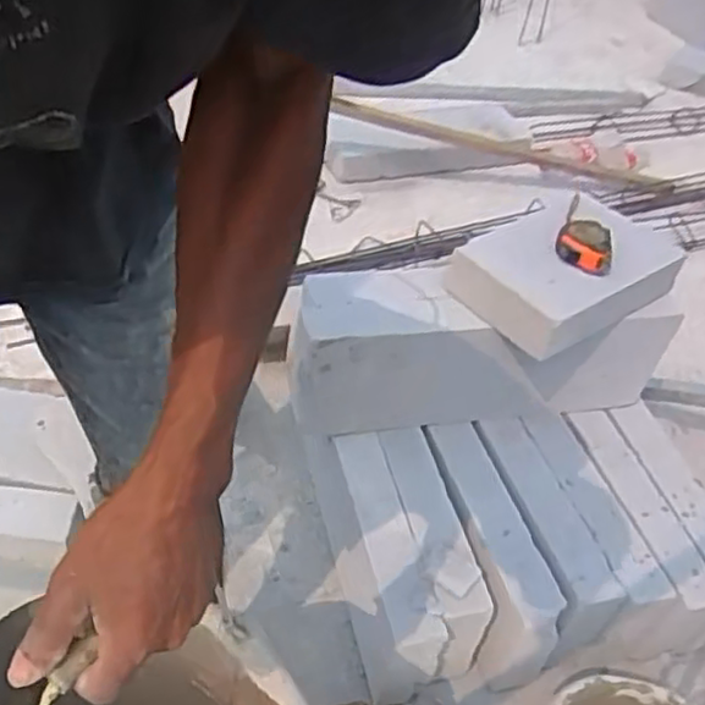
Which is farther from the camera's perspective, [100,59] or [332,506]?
[332,506]

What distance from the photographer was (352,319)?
4.128 feet

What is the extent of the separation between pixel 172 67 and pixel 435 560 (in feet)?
2.90

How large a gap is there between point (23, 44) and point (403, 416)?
107.4 centimetres

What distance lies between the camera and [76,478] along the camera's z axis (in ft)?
4.24

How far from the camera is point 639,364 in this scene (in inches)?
55.18

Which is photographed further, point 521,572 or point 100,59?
point 521,572

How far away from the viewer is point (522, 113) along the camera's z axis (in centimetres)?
262.1

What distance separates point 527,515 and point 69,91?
1028 millimetres

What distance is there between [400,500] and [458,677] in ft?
1.00

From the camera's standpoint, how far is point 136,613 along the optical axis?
382 mm

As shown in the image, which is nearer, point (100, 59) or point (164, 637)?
point (100, 59)

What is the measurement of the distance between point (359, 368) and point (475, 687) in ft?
1.77

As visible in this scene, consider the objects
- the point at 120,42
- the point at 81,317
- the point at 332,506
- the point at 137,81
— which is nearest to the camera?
the point at 120,42

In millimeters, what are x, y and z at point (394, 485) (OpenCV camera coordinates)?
(64, 213, 1210)

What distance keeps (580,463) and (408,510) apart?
0.34 meters

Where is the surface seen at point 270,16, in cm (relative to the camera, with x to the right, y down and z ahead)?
(-3.2, -12.1, 31.8)

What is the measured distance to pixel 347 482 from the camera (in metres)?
1.21

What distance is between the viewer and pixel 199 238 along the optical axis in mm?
421

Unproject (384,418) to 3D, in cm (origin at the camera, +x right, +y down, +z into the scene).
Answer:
(5.1, 11.6, 129.5)

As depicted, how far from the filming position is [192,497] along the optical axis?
405 millimetres

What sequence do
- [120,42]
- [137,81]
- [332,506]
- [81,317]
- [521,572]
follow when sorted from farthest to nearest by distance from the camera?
1. [332,506]
2. [521,572]
3. [81,317]
4. [137,81]
5. [120,42]

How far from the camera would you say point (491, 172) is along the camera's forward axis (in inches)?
94.37
